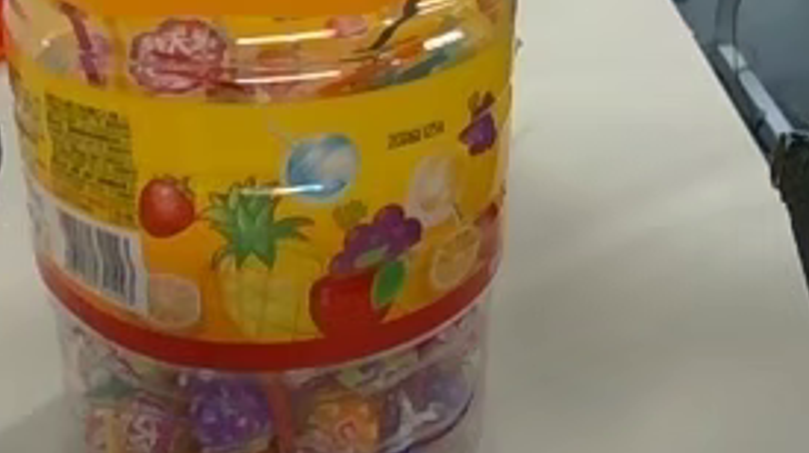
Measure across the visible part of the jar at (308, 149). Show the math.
Actual size ~ 12.2 cm
Endpoints: (28, 185), (507, 125)
Size in the image = sqrt((507 - 28)**2 + (185 - 125)**2) = 483 px
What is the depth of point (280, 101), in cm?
25.6
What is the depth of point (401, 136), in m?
0.267
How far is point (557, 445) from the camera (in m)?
0.346
